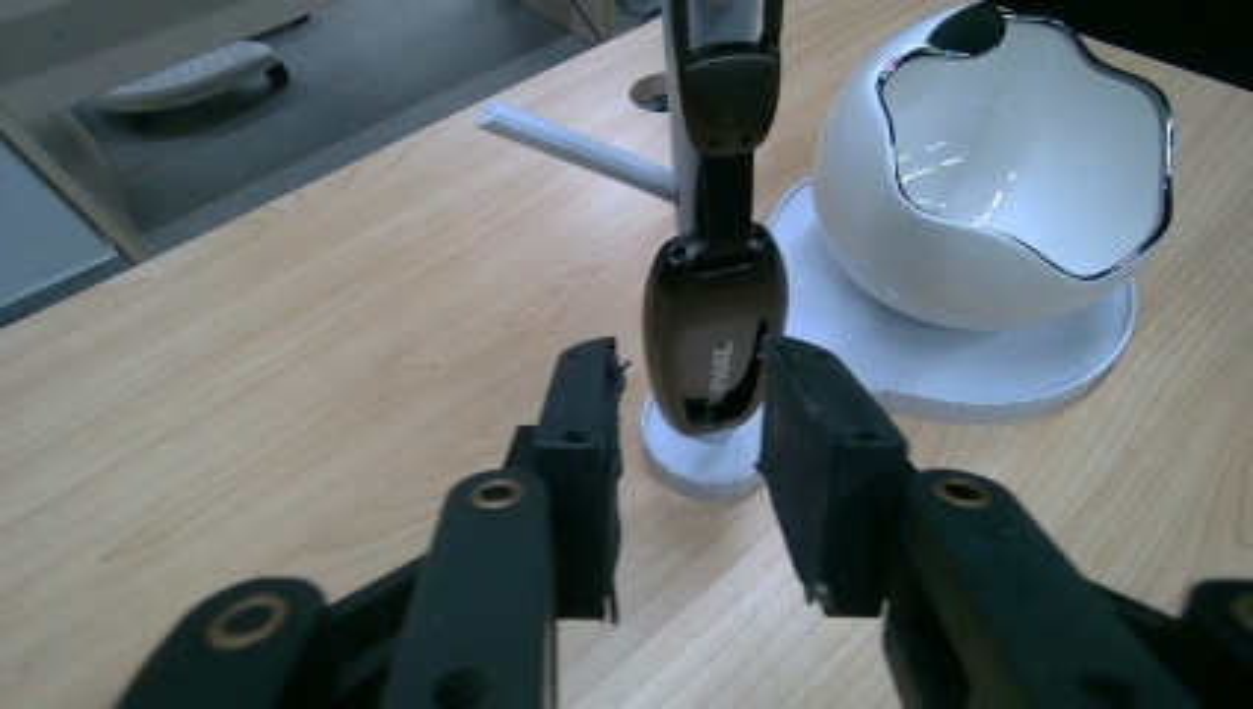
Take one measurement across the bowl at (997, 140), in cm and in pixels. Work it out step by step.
Real size ≈ 12.3 cm
Edge pixels: (849, 81), (1134, 271)
Apparent size = √((1134 − 849)² + (271 − 81)²) = 343 px
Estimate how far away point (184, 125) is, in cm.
152.4
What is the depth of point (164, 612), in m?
0.249
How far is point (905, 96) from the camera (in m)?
0.267
